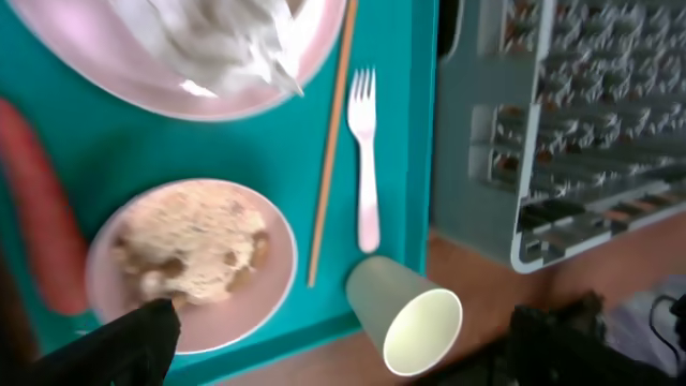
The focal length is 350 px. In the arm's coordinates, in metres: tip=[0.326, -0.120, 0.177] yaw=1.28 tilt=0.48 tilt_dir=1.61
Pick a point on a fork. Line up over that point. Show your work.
Fork: at (362, 89)
Spot straight below the gripper: (240, 184)
Error right in the image ≈ 0.104 m
Error up in the image ≈ 0.057 m
Image right, in the arm's axes = (cos(yaw), sin(yaw)) = (cos(1.28), sin(1.28)) = (0.287, 0.958)
Image up, in the arm's axes = (-sin(yaw), cos(yaw)) = (-0.958, 0.287)
Move = error right * image right + error up * image up = 0.104 * (0.287, 0.958) + 0.057 * (-0.958, 0.287) = (-0.025, 0.116) m
New position = tip + move = (0.326, -0.120) + (-0.025, 0.116) = (0.301, -0.004) m
Length of the move = sqrt((-0.025)^2 + 0.116^2) = 0.119 m
Already lined up (within 0.02 m)? 0.119 >= 0.02, so no
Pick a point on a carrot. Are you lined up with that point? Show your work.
Carrot: at (54, 237)
Spot straight below the gripper: (240, 184)
Error right in the image ≈ -0.104 m
Error up in the image ≈ -0.023 m
Image right, in the arm's axes = (cos(yaw), sin(yaw)) = (cos(1.28), sin(1.28)) = (0.287, 0.958)
Image up, in the arm's axes = (-sin(yaw), cos(yaw)) = (-0.958, 0.287)
Move = error right * image right + error up * image up = -0.104 * (0.287, 0.958) + (-0.023) * (-0.958, 0.287) = (-0.008, -0.106) m
New position = tip + move = (0.326, -0.120) + (-0.008, -0.106) = (0.318, -0.226) m
Length of the move = sqrt((-0.008)^2 + (-0.106)^2) = 0.106 m
Lined up (within 0.02 m)? 0.106 >= 0.02, so no
